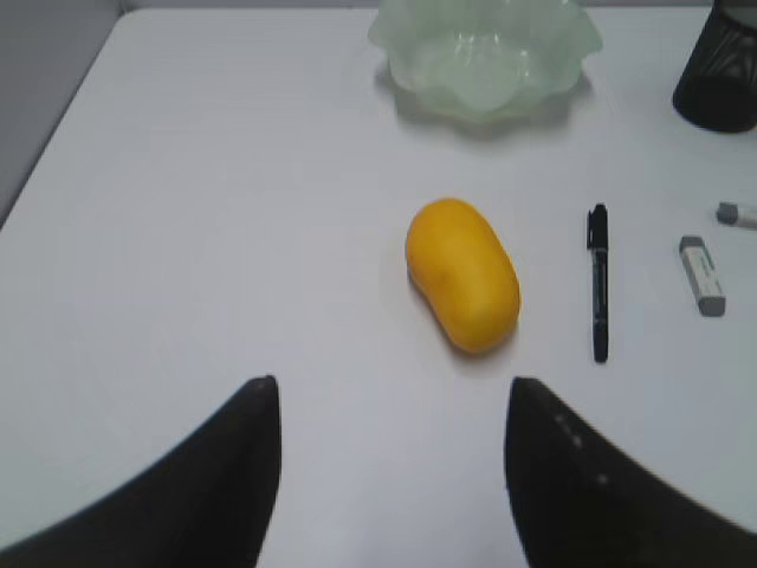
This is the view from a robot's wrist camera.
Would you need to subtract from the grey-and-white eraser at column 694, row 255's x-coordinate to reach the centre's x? Yes
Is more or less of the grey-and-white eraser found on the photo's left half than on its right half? Less
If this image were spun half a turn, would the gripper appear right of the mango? Yes
